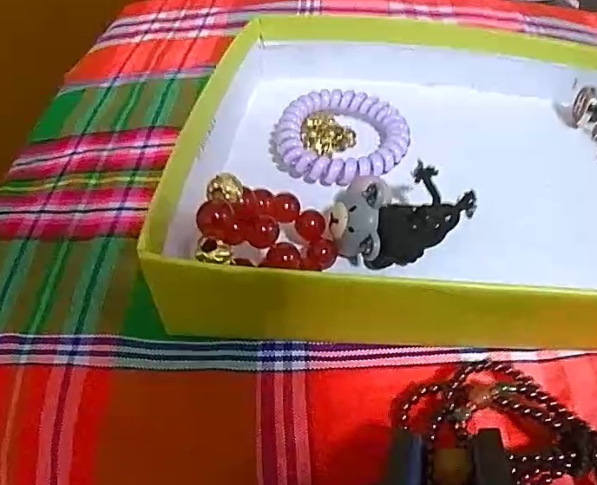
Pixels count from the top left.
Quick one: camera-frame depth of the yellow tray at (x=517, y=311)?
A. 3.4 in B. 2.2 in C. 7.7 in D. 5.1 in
D
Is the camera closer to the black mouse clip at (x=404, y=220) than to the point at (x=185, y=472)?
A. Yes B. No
B
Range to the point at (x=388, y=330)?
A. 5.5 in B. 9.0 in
A
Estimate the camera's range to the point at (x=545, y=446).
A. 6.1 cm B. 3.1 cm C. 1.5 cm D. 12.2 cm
D
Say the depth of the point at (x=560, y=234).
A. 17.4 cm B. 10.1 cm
A
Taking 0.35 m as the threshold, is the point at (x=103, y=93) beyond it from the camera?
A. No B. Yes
A
